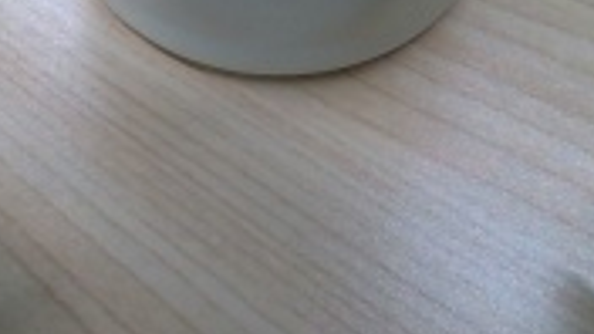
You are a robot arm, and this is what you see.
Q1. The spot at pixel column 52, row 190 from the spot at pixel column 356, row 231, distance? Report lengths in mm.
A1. 45 mm

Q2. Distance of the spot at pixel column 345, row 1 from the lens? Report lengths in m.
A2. 0.100 m

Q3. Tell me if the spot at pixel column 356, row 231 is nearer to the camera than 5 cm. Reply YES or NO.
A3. NO

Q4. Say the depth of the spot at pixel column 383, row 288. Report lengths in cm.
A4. 10.3 cm

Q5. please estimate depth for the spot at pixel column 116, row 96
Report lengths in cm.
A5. 11.4 cm

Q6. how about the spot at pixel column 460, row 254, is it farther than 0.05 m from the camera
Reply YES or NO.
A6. YES

